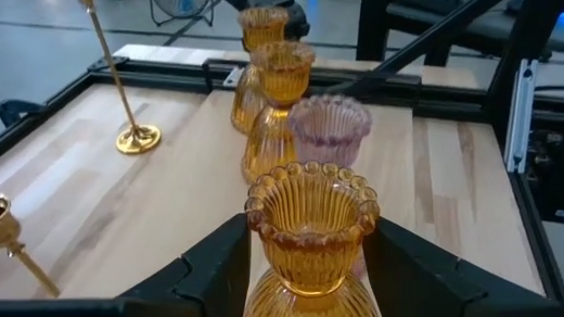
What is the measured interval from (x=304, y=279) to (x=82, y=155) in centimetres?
52.1

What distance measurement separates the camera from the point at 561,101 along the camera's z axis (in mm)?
542

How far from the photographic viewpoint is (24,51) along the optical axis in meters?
2.901

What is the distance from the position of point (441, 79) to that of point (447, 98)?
0.073 metres

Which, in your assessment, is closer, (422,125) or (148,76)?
(422,125)

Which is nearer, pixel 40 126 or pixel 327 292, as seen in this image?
pixel 327 292

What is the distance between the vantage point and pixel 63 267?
37.5cm

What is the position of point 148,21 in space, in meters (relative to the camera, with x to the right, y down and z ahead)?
(-1.284, -1.313, 3.359)

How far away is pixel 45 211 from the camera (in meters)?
0.439

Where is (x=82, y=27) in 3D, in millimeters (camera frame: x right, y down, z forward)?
(-1868, -1226, 3270)

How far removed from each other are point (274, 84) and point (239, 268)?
0.155 meters

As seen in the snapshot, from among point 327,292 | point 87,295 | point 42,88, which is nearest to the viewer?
point 327,292

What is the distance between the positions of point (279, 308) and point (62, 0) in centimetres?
483.1

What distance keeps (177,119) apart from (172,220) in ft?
1.277

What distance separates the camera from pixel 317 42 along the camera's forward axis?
282.9 cm

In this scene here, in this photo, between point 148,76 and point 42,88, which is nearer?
point 148,76

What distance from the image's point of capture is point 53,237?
408 mm

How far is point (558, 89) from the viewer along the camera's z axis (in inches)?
23.07

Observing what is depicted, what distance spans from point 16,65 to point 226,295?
11.274ft

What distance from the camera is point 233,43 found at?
2931 mm

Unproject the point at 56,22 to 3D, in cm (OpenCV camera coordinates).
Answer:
(-219.9, -132.9, 339.6)

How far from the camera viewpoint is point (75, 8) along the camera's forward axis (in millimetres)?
3685

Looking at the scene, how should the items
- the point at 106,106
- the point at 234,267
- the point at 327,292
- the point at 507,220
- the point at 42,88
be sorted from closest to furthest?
the point at 234,267 < the point at 327,292 < the point at 507,220 < the point at 106,106 < the point at 42,88
